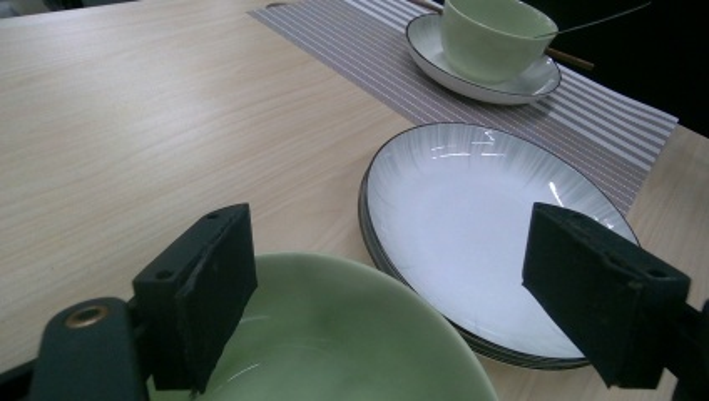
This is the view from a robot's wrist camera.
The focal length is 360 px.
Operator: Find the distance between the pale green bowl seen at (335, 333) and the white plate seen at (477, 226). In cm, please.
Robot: 14.4 cm
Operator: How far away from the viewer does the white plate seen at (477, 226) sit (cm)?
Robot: 25.1 cm
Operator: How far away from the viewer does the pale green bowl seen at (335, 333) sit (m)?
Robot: 0.146 m
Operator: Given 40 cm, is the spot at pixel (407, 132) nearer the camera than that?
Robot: Yes
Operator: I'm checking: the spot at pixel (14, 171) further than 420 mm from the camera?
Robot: No
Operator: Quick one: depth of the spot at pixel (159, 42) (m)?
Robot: 0.357 m
